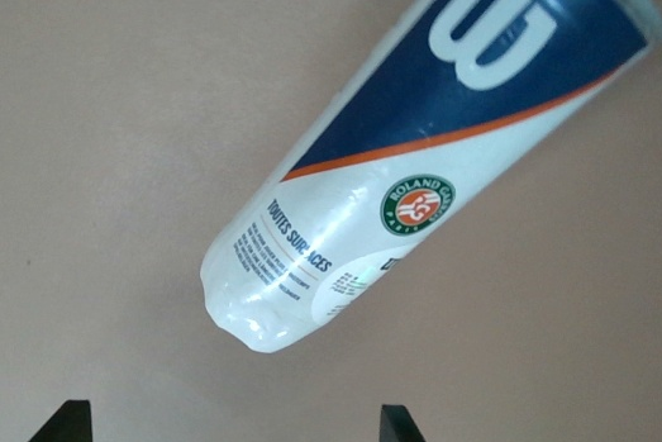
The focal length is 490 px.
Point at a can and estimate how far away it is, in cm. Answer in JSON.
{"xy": [525, 25], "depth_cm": 15.3}
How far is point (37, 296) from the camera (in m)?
0.37
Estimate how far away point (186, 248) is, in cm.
31.6
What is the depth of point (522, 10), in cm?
15.2
